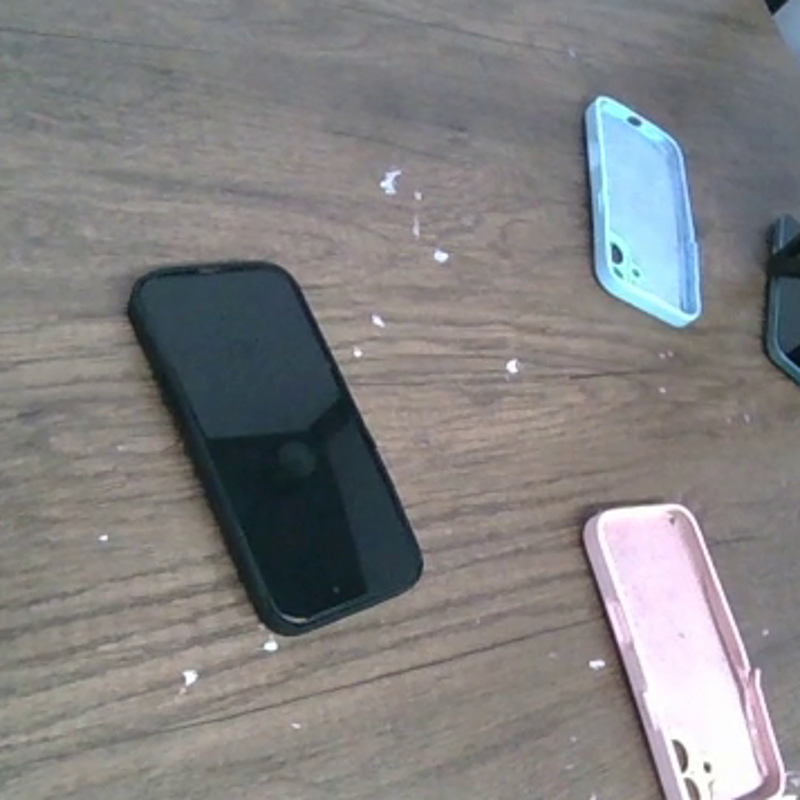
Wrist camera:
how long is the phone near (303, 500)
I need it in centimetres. About 15.3cm.
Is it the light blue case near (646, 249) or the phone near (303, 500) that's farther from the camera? The light blue case.
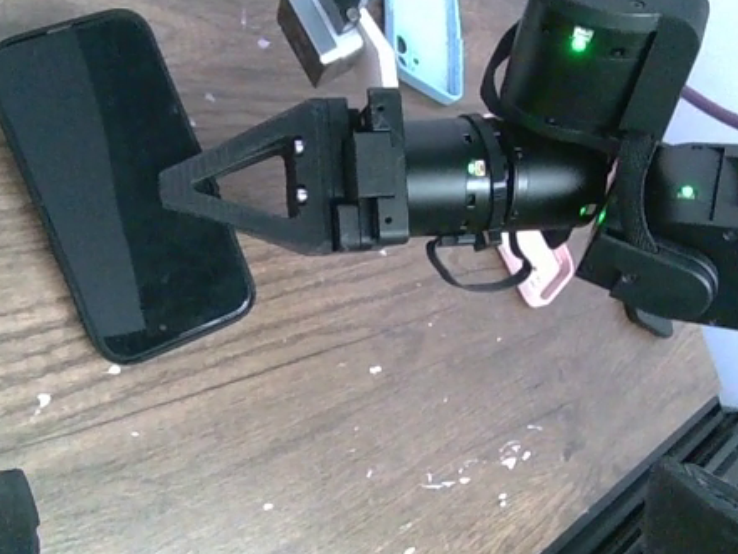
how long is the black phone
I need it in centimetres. About 15.3cm.
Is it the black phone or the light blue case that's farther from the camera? The light blue case.
